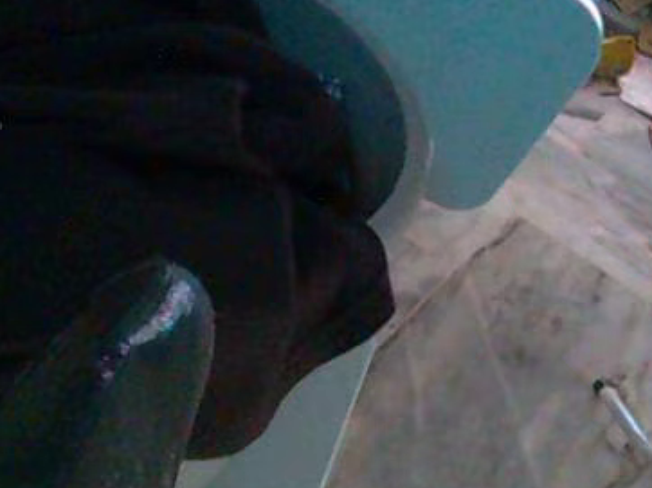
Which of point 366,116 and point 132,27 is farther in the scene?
point 366,116

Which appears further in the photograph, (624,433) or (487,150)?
(624,433)

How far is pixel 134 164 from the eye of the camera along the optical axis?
0.798 feet

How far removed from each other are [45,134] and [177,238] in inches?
2.01

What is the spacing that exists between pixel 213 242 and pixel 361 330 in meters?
0.080

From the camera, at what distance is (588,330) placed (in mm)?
1173

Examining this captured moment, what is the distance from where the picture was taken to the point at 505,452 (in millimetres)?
966

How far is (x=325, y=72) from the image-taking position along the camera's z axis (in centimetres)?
46.6

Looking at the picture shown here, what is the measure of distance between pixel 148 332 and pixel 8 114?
0.171 metres

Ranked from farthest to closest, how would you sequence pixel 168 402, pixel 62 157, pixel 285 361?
pixel 285 361, pixel 62 157, pixel 168 402

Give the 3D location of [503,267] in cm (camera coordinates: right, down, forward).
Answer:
(30.6, 4.2, 121.9)

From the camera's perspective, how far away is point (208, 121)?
254 mm

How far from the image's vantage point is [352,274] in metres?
0.276

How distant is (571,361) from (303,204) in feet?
3.128

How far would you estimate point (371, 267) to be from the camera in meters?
0.284

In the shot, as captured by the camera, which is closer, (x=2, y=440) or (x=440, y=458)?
(x=2, y=440)

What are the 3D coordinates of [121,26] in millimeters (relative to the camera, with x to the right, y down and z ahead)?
(-75, -81, 278)

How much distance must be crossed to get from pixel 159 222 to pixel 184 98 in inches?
1.97

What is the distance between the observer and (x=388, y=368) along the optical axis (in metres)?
1.010

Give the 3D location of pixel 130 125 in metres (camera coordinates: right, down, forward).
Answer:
(-0.062, -0.038, 0.240)

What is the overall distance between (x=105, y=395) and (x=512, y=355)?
107.7cm

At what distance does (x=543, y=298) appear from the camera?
1.196 m

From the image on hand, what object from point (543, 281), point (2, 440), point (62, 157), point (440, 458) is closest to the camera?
point (2, 440)
